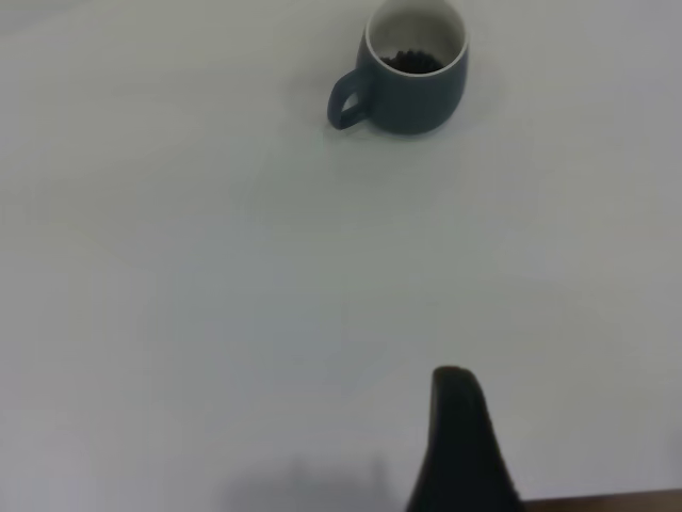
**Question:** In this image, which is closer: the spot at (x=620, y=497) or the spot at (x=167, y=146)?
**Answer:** the spot at (x=620, y=497)

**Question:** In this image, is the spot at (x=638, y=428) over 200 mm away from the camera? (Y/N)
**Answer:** Y

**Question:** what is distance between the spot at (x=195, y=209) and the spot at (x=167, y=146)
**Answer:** 65 mm

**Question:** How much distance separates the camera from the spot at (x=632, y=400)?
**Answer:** 511 mm

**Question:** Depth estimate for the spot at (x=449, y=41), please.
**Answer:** 539 mm

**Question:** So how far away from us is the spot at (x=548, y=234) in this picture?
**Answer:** 552 mm

